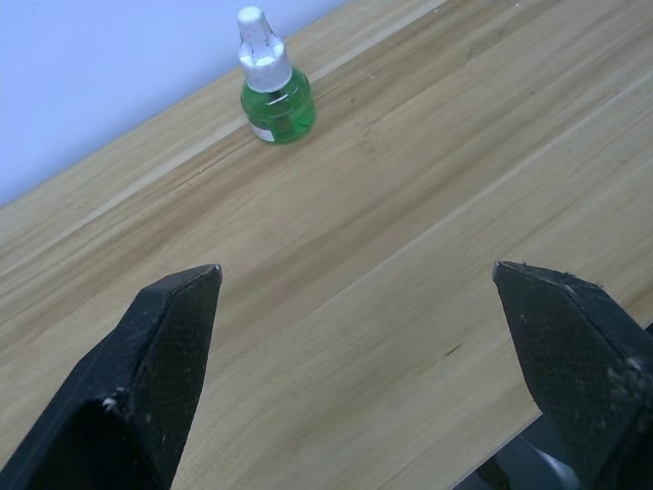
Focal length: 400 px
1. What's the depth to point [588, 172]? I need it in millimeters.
238 mm
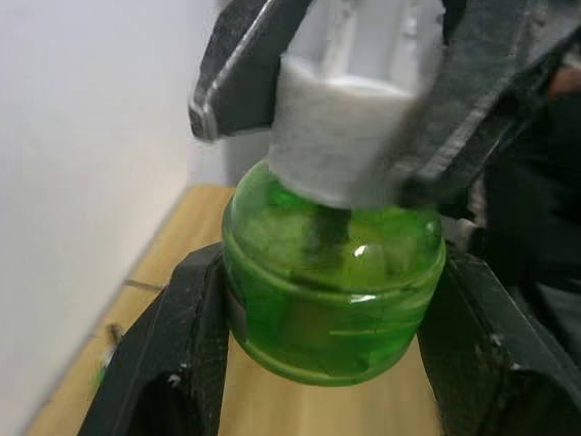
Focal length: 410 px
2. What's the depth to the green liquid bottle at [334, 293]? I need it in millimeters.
62 mm
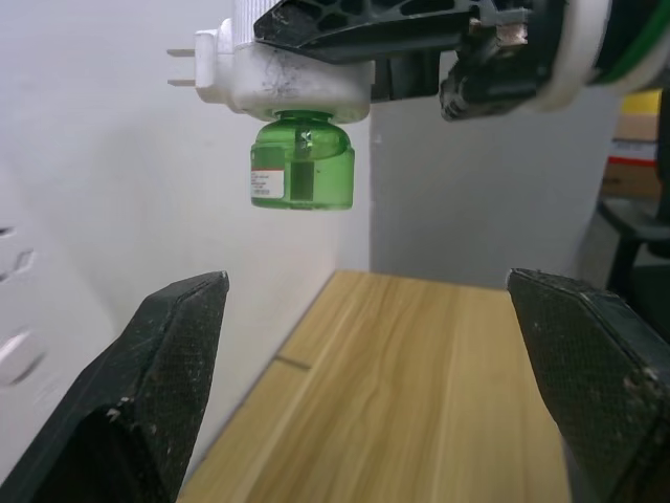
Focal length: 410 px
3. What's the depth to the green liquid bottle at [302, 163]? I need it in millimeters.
140 mm
